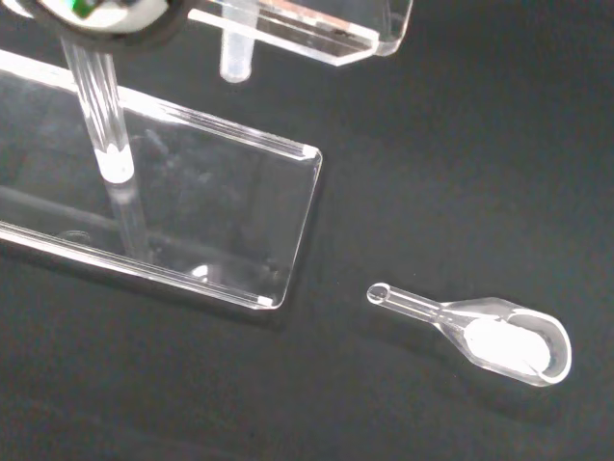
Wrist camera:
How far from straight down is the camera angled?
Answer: 25 deg
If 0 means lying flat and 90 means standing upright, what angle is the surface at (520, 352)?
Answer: 11 deg
